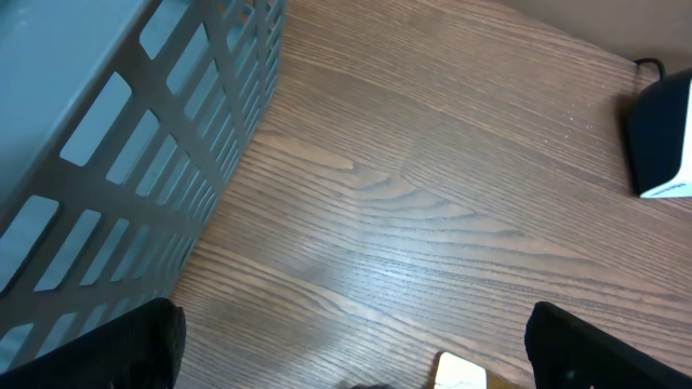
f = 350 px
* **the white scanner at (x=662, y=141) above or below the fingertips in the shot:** above
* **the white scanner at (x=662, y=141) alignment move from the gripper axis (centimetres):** right: 31.4, then down: 3.2
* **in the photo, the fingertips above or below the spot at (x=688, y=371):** above
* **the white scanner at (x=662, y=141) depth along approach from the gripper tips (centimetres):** 26.5
